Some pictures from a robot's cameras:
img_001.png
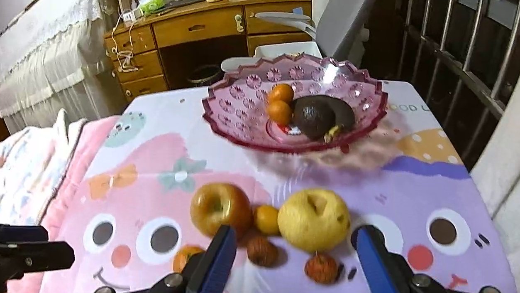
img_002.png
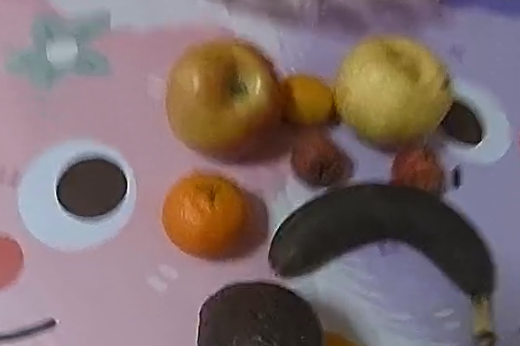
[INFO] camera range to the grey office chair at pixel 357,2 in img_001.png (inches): 20.3
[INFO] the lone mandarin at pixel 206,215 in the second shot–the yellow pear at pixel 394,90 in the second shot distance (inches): 4.8
